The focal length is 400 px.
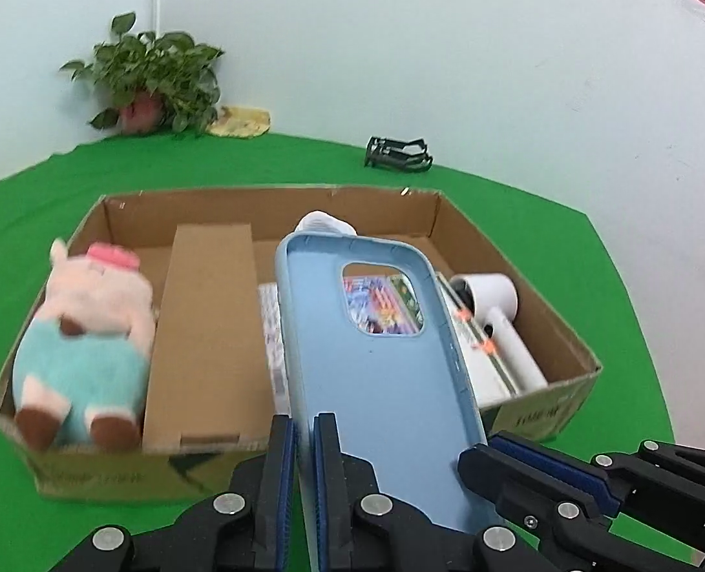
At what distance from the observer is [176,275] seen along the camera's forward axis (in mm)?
341

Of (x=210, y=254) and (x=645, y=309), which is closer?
(x=210, y=254)

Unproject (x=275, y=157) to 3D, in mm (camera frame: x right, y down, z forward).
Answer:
(-189, -332, 969)

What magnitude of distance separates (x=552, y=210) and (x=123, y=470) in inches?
41.27

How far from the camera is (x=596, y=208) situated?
960mm

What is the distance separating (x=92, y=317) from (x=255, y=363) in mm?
123

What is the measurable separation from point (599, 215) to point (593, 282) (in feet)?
1.473

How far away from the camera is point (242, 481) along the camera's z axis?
8.5 cm

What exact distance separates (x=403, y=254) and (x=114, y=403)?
197 millimetres

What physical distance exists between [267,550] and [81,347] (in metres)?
0.224

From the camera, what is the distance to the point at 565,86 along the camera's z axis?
2.741 feet

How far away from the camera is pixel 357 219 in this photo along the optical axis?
584 millimetres

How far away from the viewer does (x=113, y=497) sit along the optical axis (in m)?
0.217

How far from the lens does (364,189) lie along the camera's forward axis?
1.844 feet

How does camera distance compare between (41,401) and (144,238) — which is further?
(144,238)

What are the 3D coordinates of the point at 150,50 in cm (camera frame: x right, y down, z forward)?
(-58.9, -74.5, 95.2)

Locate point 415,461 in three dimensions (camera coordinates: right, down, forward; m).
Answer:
(0.028, 0.073, 0.156)

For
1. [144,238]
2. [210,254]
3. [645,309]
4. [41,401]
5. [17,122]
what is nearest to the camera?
[41,401]

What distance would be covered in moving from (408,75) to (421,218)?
0.600 metres

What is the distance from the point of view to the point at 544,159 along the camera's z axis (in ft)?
3.153

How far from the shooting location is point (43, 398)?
6.72 inches

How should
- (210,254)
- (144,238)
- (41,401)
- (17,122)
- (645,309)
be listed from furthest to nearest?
1. (645,309)
2. (17,122)
3. (144,238)
4. (210,254)
5. (41,401)

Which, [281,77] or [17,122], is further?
[281,77]
